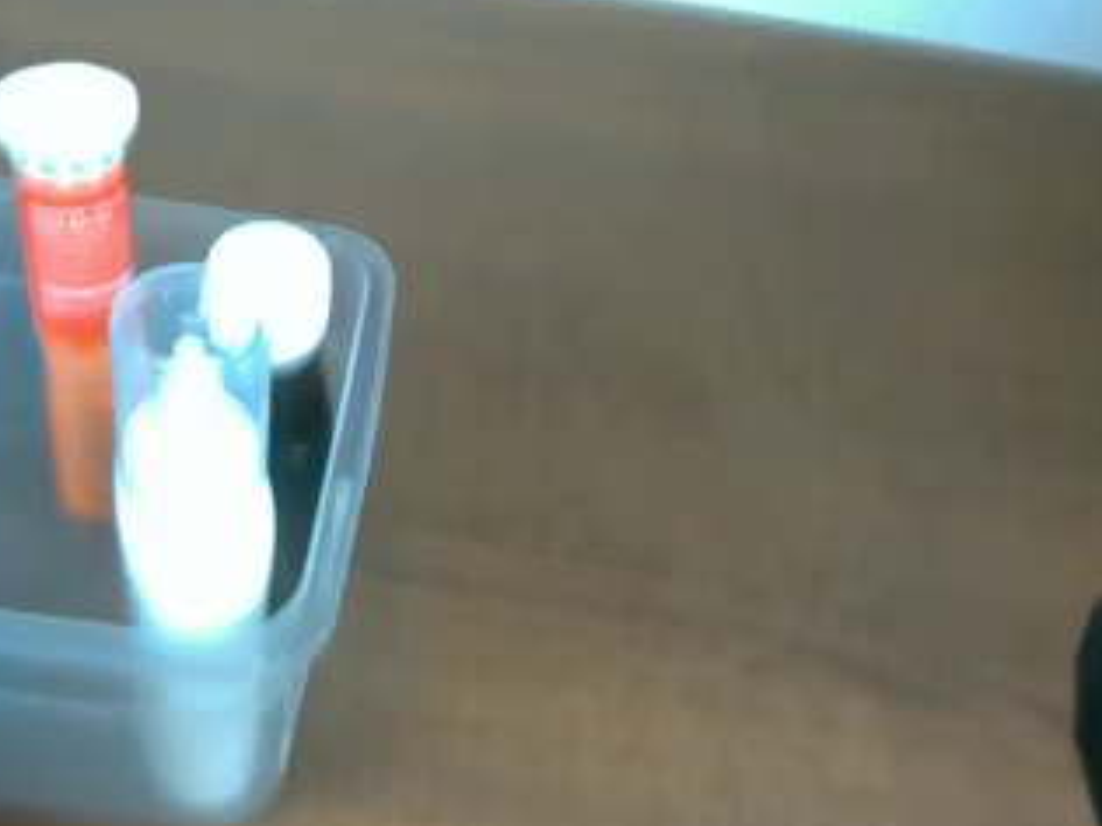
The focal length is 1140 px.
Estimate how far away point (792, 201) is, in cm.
51.7
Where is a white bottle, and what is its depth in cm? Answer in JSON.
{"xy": [194, 516], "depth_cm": 22.3}
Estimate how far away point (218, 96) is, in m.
0.531
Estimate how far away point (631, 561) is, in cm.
35.8
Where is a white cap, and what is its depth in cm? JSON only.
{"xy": [64, 103], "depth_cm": 26.8}
